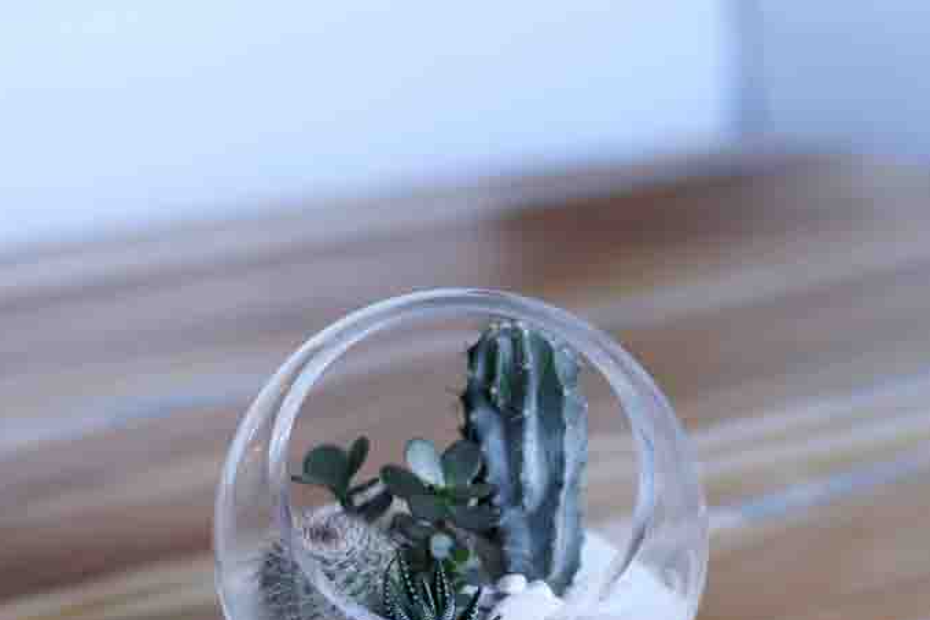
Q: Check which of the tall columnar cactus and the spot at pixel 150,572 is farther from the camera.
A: The spot at pixel 150,572.
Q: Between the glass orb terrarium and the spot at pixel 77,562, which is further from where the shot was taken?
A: The spot at pixel 77,562.
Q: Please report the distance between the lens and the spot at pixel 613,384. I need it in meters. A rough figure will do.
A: 0.96 m.
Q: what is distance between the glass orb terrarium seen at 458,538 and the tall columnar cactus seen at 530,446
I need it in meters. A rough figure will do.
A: 0.04 m.
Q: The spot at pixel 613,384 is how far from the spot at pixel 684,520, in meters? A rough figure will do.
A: 0.05 m.
